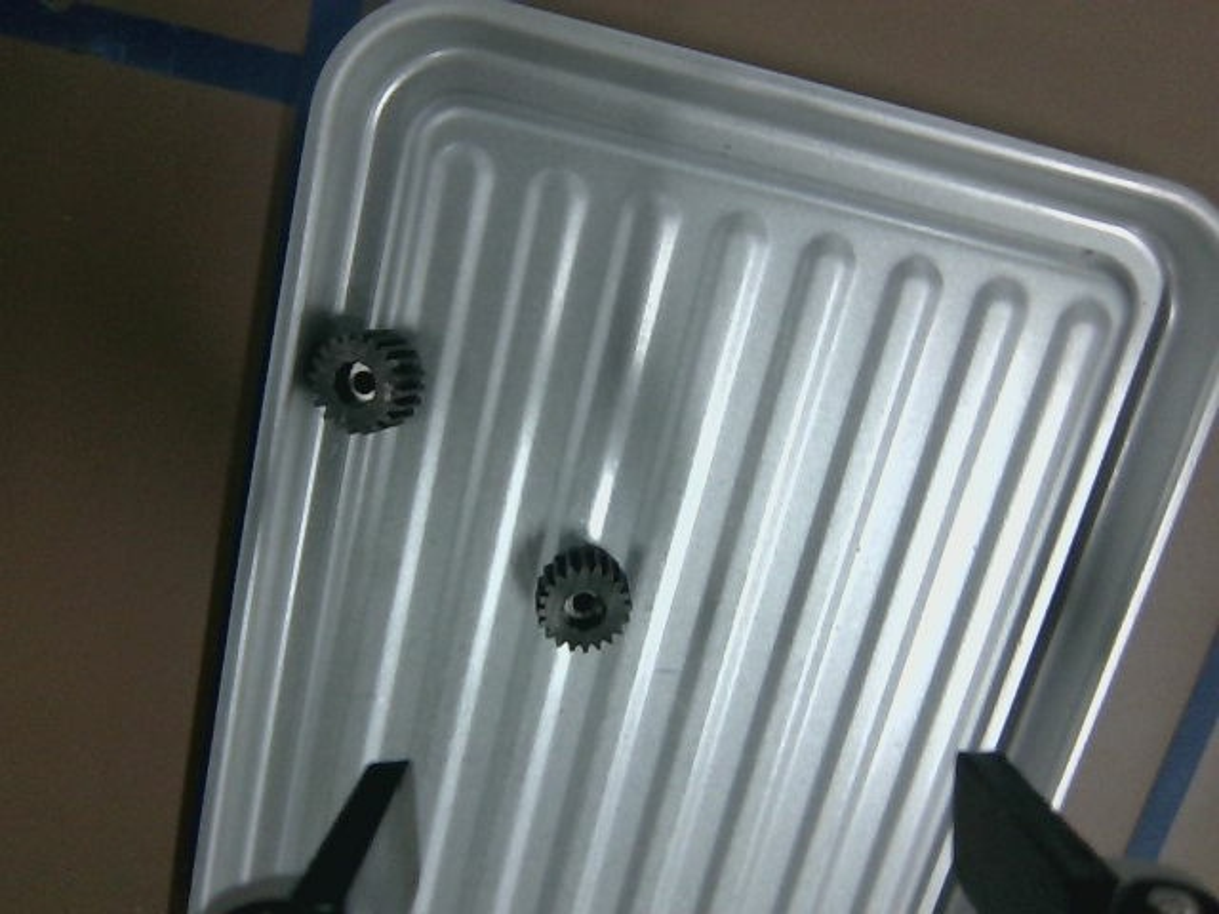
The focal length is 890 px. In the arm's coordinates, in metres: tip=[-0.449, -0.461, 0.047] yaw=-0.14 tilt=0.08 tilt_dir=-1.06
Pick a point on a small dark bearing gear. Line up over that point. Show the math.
Small dark bearing gear: at (581, 585)
Where the gripper would land: (651, 656)
Gap right in the image ≈ -0.016 m
Gap up in the image ≈ 0.023 m
Image right, in the arm's axes = (cos(yaw), sin(yaw)) = (cos(-0.14), sin(-0.14)) = (0.990, -0.140)
Image up, in the arm's axes = (-sin(yaw), cos(yaw)) = (0.140, 0.990)
Move = gap right · image right + gap up · image up = -0.016 · (0.990, -0.140) + 0.023 · (0.140, 0.990) = (-0.013, 0.025) m
Goal = tip + move = (-0.449, -0.461) + (-0.013, 0.025) = (-0.462, -0.436) m
Distance to move = √((-0.013)² + 0.025²) = 0.028 m
Lined up already (within 0.02 m)? 0.028 ≥ 0.02, so no
